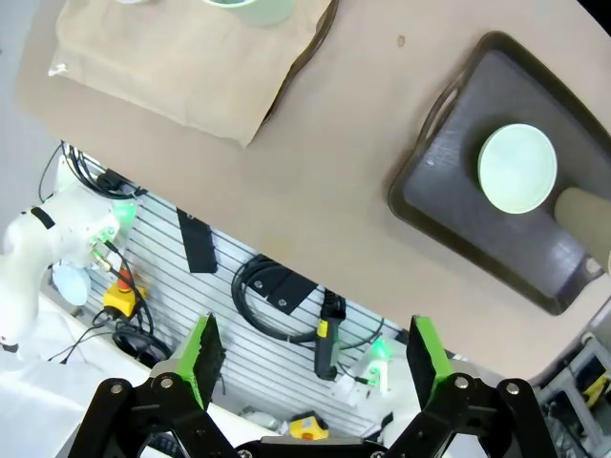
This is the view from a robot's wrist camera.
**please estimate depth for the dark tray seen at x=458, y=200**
444 millimetres

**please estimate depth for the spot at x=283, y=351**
773 millimetres

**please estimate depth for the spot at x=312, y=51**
384 millimetres

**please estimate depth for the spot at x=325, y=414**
851 millimetres

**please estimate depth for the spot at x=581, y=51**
333 millimetres

